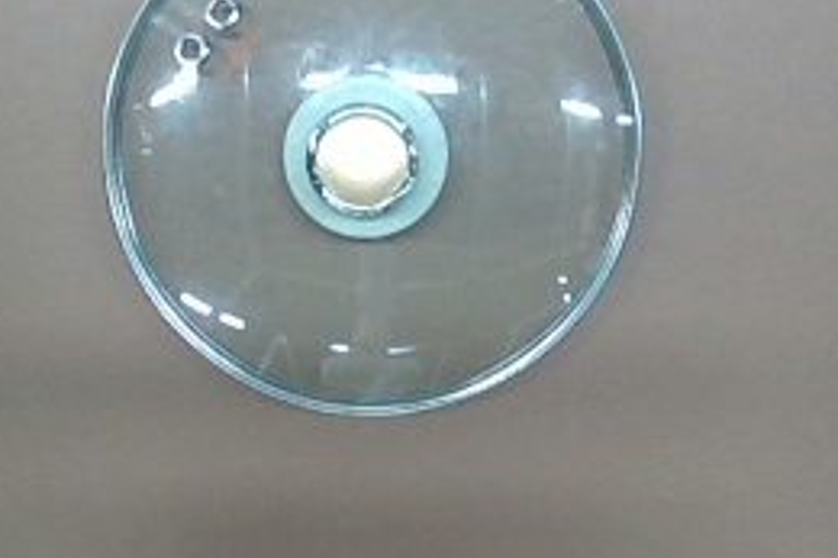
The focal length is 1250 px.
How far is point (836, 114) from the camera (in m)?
0.556
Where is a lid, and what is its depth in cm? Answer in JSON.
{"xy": [375, 127], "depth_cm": 50.7}
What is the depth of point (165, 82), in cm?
56.0
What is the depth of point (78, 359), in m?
0.579
